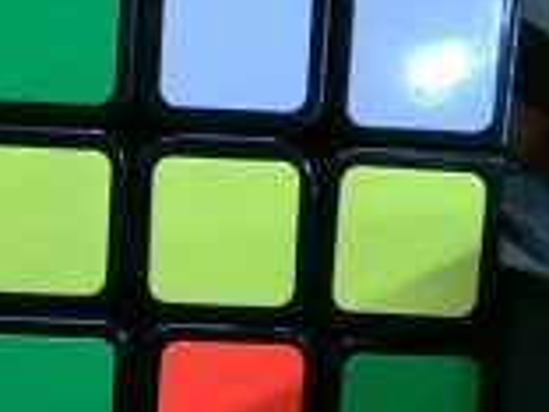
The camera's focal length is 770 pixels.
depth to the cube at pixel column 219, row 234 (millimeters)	84
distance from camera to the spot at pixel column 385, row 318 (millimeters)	87
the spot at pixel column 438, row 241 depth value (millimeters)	86
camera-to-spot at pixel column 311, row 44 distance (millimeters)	83
